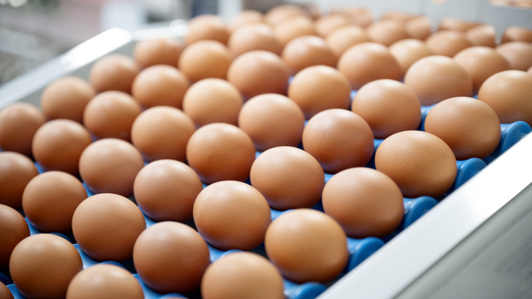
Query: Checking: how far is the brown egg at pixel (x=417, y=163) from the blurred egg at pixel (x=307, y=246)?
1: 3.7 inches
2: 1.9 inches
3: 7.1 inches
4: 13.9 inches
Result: 1
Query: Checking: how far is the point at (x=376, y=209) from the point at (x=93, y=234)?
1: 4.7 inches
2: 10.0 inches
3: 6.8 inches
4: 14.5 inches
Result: 3
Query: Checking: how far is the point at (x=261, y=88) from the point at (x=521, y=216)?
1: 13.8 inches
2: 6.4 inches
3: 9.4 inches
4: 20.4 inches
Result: 3
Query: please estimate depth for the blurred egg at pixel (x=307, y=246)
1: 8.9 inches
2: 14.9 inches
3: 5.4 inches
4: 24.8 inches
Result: 2
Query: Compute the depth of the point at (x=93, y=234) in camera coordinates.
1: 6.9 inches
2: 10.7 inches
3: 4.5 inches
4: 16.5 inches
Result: 4
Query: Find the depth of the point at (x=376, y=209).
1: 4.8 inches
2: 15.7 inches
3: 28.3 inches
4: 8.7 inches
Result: 2
